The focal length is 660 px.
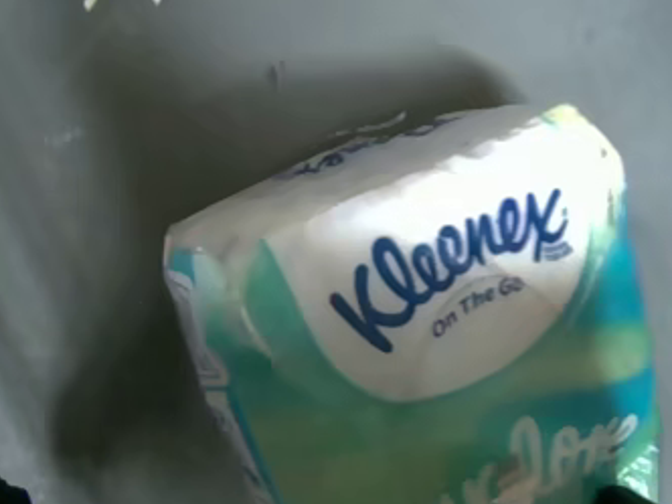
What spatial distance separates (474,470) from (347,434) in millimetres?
18

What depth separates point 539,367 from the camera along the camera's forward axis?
0.08 meters

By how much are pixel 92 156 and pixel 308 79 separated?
3.5 centimetres

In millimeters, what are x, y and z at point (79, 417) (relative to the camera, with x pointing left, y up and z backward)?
(43, -28, -106)

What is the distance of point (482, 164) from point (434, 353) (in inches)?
0.86

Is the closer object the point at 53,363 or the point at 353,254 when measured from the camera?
the point at 353,254

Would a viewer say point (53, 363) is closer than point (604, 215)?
No

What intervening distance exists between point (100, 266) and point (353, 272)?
0.05 m

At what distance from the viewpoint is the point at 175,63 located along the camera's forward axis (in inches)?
3.85

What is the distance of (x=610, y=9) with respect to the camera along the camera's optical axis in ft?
0.34

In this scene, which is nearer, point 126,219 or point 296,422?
point 296,422

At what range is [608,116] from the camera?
105 millimetres

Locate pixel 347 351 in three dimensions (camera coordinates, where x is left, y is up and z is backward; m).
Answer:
(-0.001, -0.011, -0.072)

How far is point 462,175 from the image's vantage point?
0.07 m

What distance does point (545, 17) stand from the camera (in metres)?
0.10

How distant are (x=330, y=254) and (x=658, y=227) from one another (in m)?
0.07

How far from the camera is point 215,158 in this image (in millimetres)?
101

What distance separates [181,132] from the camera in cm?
10.0

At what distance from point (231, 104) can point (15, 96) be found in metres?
0.03

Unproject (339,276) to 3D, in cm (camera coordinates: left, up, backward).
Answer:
(0.0, -0.3, -7.1)

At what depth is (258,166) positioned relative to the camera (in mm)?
102
